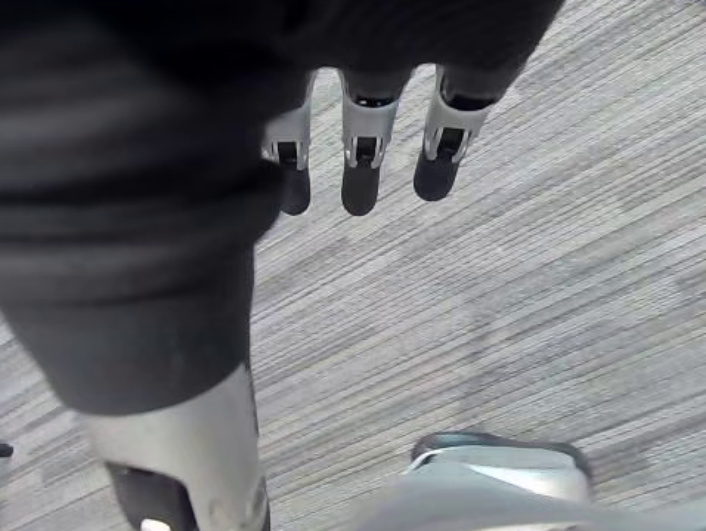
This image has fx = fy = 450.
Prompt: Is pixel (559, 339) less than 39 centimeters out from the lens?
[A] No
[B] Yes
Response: A

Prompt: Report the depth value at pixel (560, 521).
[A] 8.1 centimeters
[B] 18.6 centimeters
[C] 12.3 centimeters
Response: B

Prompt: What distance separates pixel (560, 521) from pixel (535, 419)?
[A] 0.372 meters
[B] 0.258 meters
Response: A

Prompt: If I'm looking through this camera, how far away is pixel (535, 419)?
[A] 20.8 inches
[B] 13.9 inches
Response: A

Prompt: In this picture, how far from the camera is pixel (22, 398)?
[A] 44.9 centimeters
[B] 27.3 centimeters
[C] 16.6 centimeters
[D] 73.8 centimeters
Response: D

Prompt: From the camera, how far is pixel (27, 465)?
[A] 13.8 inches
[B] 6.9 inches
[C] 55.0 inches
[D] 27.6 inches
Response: D

